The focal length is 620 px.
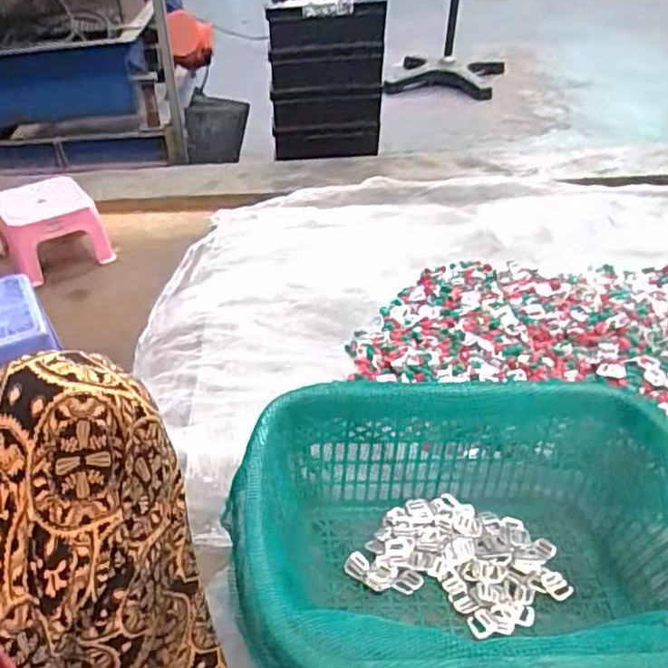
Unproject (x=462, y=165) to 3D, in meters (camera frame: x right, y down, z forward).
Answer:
(0.406, -0.525, 2.192)

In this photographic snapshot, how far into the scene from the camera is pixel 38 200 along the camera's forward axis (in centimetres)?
156.9

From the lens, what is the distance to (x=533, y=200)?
1.67m

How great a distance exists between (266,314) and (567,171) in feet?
5.24

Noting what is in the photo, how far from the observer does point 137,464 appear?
1.137ft

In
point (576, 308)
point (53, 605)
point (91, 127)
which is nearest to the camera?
point (53, 605)

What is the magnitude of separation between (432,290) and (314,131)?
1.28 metres

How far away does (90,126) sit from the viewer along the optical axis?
2197 mm

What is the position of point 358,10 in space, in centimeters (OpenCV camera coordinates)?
(6.8, -108.3, 237.3)

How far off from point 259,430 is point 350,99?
195.8cm

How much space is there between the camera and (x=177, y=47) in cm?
259.0

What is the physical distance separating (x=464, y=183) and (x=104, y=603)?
4.937ft

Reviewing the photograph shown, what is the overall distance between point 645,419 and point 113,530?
0.61m

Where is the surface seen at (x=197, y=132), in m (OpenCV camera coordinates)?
(-0.505, -0.708, 2.365)

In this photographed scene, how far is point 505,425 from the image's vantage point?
2.443 ft

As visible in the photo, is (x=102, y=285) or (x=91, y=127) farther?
(x=91, y=127)

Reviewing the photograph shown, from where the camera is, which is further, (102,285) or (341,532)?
(102,285)

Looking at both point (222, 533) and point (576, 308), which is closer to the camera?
point (222, 533)

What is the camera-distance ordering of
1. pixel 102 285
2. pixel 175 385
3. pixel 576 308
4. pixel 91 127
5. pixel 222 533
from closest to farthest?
pixel 222 533 < pixel 175 385 < pixel 576 308 < pixel 102 285 < pixel 91 127

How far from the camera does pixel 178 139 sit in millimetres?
2407

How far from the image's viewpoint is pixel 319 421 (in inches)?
28.18

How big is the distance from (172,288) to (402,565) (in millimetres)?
799

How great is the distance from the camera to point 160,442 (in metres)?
0.37
